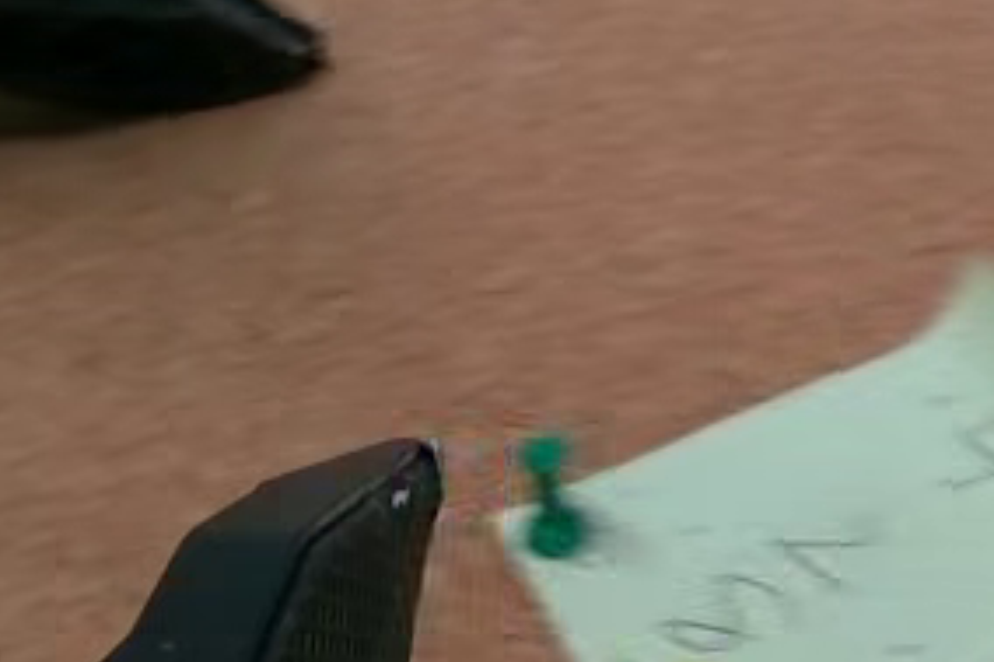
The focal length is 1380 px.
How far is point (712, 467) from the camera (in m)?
0.166
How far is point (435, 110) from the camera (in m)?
0.229
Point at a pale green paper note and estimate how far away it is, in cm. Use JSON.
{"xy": [904, 530], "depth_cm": 15.9}
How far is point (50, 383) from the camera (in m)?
0.179
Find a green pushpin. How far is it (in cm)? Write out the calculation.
Location: (554, 530)
Edge pixels: (552, 435), (557, 558)
Apparent span = sqrt((557 - 552)^2 + (558 - 435)^2) = 123 px
Physical span: about 1.4 cm
Distance = focal length * physical span / apparent span = 1380 * 1.4 / 123 = 15.7 cm
